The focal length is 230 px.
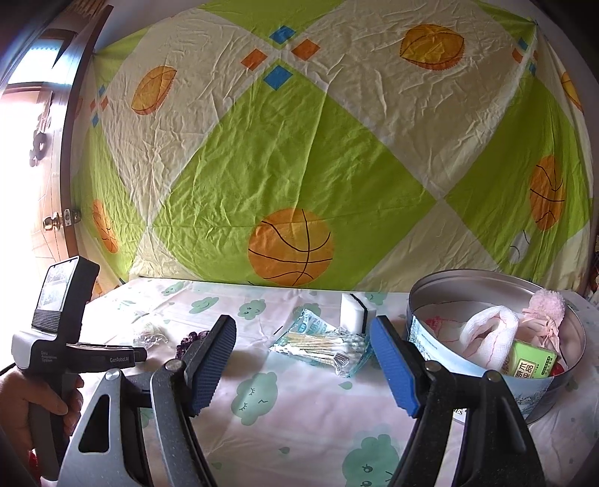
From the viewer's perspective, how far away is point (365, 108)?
282 millimetres

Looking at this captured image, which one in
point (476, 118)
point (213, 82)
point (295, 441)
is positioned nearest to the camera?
point (295, 441)

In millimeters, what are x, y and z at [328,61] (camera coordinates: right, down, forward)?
(42, -312, 265)

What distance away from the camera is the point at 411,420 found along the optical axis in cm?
15.1

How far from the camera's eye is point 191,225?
1.307 feet

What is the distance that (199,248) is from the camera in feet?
1.36

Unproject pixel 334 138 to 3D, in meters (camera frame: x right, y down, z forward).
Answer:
(0.048, -0.177, 0.307)

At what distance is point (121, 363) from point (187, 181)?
1.068ft

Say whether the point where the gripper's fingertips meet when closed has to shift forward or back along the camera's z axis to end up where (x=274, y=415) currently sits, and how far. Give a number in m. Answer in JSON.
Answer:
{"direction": "forward", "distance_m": 0.043}

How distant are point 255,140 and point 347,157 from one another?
0.479 ft

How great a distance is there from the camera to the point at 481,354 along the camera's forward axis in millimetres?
165

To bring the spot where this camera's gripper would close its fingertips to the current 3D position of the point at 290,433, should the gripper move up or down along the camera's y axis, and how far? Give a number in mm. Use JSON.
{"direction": "down", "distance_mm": 112}

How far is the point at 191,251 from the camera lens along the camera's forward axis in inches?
16.60

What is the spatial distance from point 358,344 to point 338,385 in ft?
0.16

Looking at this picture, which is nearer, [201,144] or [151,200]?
[201,144]

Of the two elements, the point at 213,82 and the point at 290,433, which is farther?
the point at 213,82

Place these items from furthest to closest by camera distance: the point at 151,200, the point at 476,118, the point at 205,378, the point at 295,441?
the point at 151,200 > the point at 476,118 > the point at 295,441 > the point at 205,378

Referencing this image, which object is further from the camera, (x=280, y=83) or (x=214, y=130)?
(x=214, y=130)

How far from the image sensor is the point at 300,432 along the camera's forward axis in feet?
0.50

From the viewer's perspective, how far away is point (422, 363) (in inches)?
2.87

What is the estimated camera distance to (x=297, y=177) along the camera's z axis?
33.3 centimetres

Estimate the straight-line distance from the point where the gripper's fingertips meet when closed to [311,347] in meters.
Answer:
0.13

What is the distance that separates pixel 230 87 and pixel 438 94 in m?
0.35

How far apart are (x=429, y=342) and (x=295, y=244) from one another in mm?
260

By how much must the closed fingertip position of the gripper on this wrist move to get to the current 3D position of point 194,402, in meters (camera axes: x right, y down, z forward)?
(-0.038, 0.013, -0.068)

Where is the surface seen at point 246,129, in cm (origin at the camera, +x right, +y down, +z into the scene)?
(-9.0, -20.7, 32.3)

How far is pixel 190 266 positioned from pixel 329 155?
0.35m
